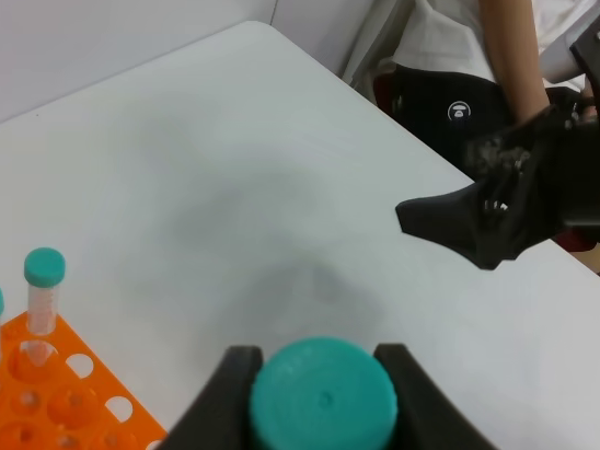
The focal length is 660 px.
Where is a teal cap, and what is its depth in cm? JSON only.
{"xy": [322, 407], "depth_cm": 9.3}
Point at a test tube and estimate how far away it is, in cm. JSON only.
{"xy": [45, 264], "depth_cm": 33.7}
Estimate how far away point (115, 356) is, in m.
0.430
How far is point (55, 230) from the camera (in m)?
0.471
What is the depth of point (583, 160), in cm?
34.8
